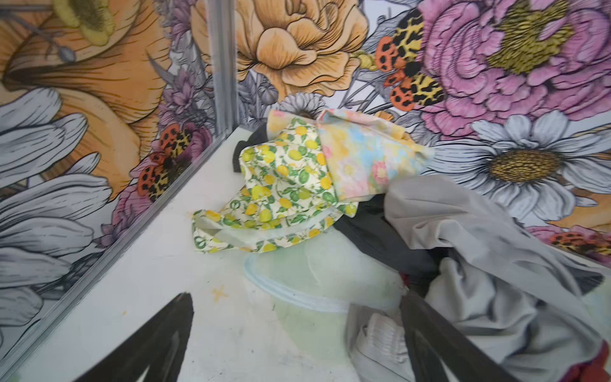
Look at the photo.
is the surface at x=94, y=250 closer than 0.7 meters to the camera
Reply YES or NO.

YES.

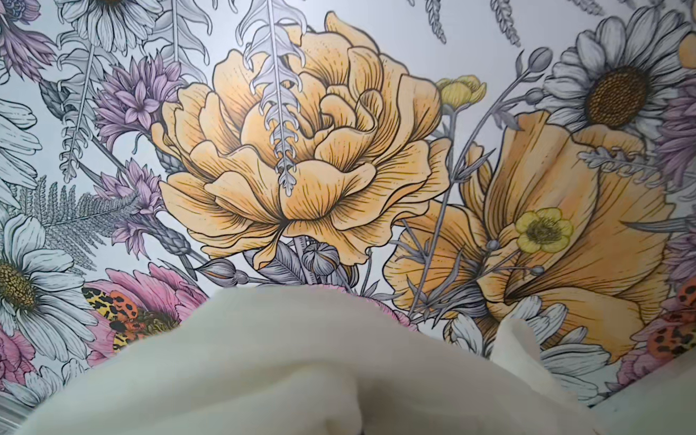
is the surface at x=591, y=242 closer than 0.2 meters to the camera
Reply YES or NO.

NO.

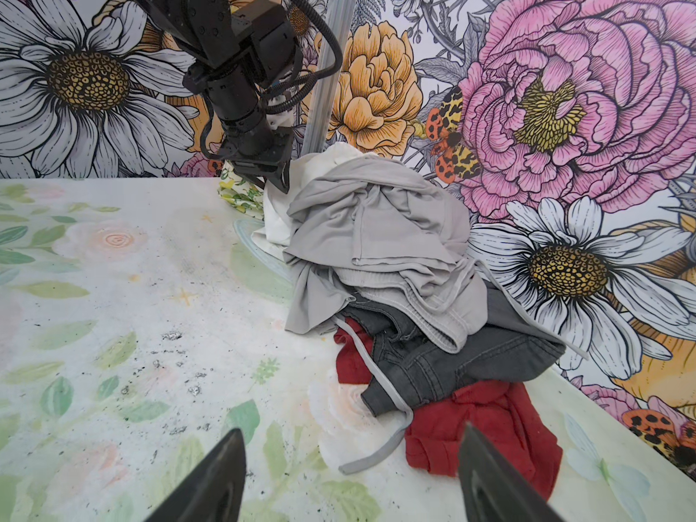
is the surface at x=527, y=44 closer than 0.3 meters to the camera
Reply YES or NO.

NO.

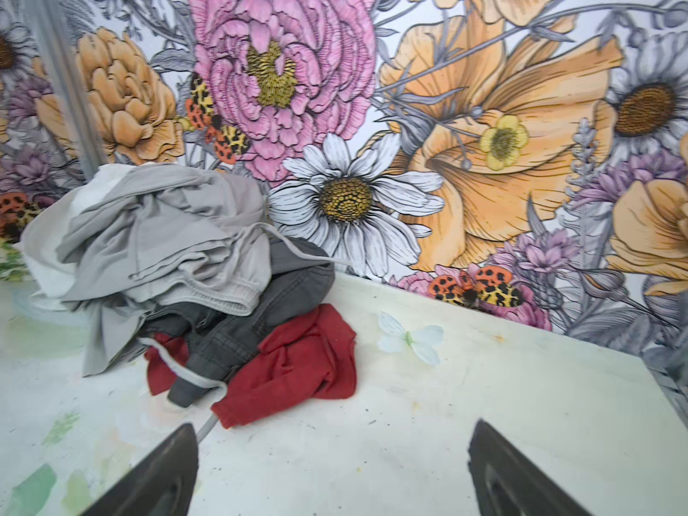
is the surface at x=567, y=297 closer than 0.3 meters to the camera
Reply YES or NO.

NO.

